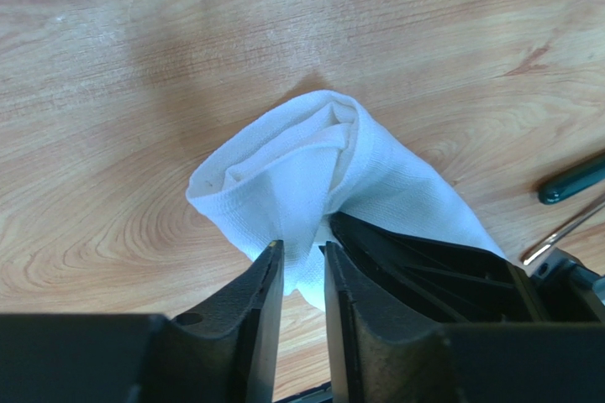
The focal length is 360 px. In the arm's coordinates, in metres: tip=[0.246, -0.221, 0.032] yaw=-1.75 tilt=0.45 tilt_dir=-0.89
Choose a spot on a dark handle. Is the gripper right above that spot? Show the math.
Dark handle: pixel (592, 171)
Spot straight below the gripper: (303, 249)
Error right in the image: about 0.186 m
Error up in the image: about 0.001 m
Image right, in the arm's axes = (cos(yaw), sin(yaw)) = (cos(-1.75), sin(-1.75)) = (-0.178, -0.984)
Image up, in the arm's axes = (-sin(yaw), cos(yaw)) = (0.984, -0.178)
Move = error right * image right + error up * image up = 0.186 * (-0.178, -0.984) + 0.001 * (0.984, -0.178) = (-0.032, -0.183) m
Goal = tip + move = (0.246, -0.221) + (-0.032, -0.183) = (0.214, -0.404) m
Distance to move = sqrt((-0.032)^2 + (-0.183)^2) = 0.186 m
Lined up (within 0.02 m)? 0.186 >= 0.02, so no
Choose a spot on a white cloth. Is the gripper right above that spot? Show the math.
White cloth: pixel (314, 163)
Spot straight below the gripper: (303, 249)
Error right in the image: about 0.006 m
Error up in the image: about 0.036 m
Image right, in the arm's axes = (cos(yaw), sin(yaw)) = (cos(-1.75), sin(-1.75)) = (-0.178, -0.984)
Image up, in the arm's axes = (-sin(yaw), cos(yaw)) = (0.984, -0.178)
Move = error right * image right + error up * image up = 0.006 * (-0.178, -0.984) + 0.036 * (0.984, -0.178) = (0.034, -0.012) m
Goal = tip + move = (0.246, -0.221) + (0.034, -0.012) = (0.280, -0.233) m
Distance to move = sqrt(0.034^2 + (-0.012)^2) = 0.036 m
Lined up (within 0.02 m)? 0.036 >= 0.02, so no
